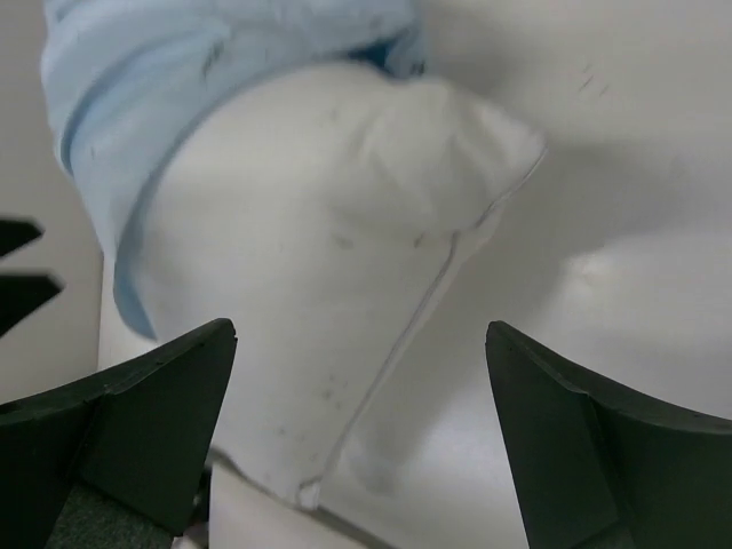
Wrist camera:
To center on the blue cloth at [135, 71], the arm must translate left.
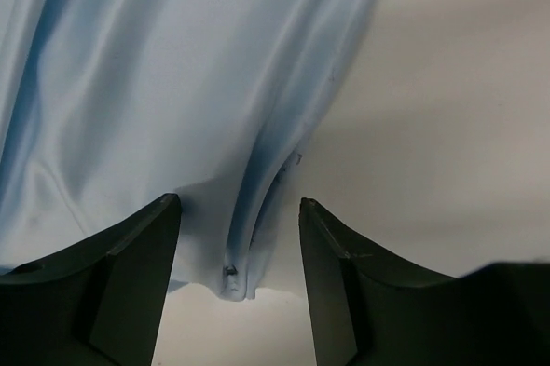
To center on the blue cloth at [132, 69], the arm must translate left.
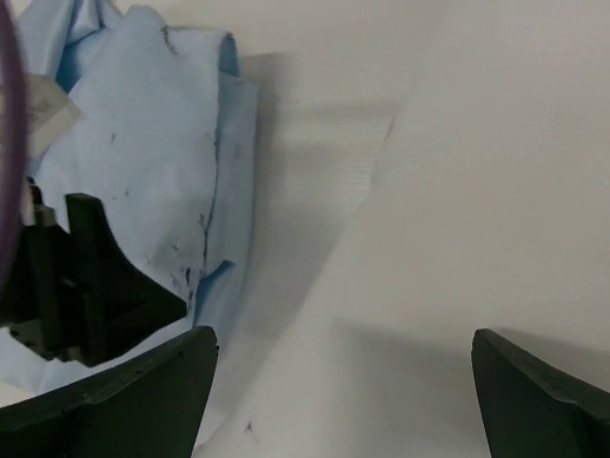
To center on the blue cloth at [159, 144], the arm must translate left.
